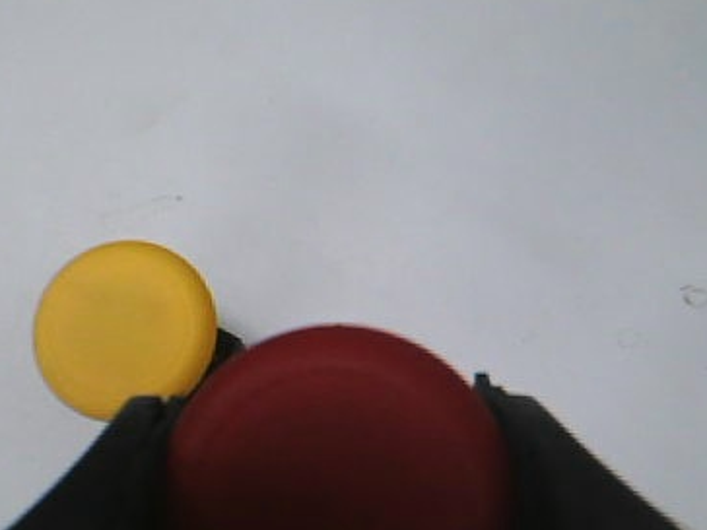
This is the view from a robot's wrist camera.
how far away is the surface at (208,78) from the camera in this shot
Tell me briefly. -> The surface at (208,78) sits 28.7 centimetres from the camera.
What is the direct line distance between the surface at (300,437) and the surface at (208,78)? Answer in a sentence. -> A string stretched from the surface at (300,437) to the surface at (208,78) would measure 20.4 centimetres.
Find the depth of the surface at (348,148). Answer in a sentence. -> The distance between the lens and the surface at (348,148) is 28.2 centimetres.
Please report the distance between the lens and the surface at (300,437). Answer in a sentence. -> Measured from the camera, the surface at (300,437) is 10.2 centimetres away.
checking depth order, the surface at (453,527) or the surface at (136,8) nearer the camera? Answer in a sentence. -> Out of the surface at (453,527) and the surface at (136,8), closest to the camera is the surface at (453,527).
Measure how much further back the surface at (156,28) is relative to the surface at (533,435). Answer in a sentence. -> Along the optical axis, the surface at (156,28) is offset behind the surface at (533,435) by 18.3 centimetres.
